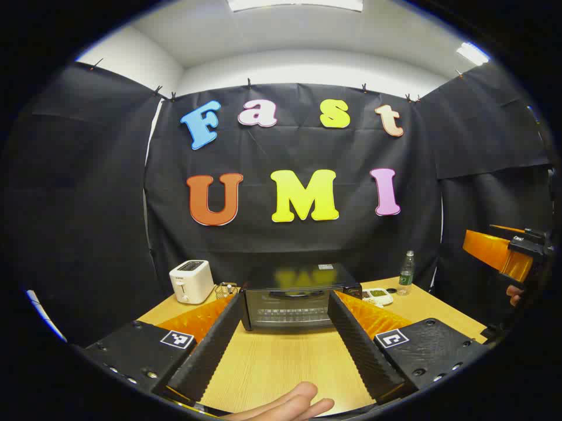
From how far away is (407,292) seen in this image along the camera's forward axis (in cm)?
51.4

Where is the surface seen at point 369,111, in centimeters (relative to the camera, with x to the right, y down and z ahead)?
(52.5, -68.4, 88.3)

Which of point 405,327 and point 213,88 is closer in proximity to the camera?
point 405,327

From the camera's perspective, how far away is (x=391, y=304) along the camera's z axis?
1.590 ft

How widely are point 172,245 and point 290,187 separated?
0.691m

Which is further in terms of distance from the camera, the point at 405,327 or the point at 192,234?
the point at 192,234

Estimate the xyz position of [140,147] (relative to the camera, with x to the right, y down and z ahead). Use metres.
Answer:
(-0.758, -0.393, 0.735)

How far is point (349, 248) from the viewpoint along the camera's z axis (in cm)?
83.0

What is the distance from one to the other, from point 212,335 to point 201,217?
0.852 m

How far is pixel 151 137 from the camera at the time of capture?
2.649 ft

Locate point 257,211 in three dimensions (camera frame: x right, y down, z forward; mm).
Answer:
(-109, 4, 852)

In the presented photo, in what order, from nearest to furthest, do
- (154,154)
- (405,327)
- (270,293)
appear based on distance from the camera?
1. (405,327)
2. (270,293)
3. (154,154)

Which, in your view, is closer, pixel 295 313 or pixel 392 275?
pixel 295 313

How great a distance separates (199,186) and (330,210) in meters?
0.651

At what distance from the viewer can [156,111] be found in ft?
2.567

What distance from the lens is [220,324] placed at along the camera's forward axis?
0.305 ft

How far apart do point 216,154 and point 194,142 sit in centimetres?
16.3

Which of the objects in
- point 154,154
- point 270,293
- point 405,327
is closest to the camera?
point 405,327

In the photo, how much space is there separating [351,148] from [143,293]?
1406mm

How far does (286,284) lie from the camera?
431 millimetres

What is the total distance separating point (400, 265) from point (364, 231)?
0.331 meters

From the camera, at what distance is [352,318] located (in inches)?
3.57

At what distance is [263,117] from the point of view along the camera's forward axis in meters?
0.883
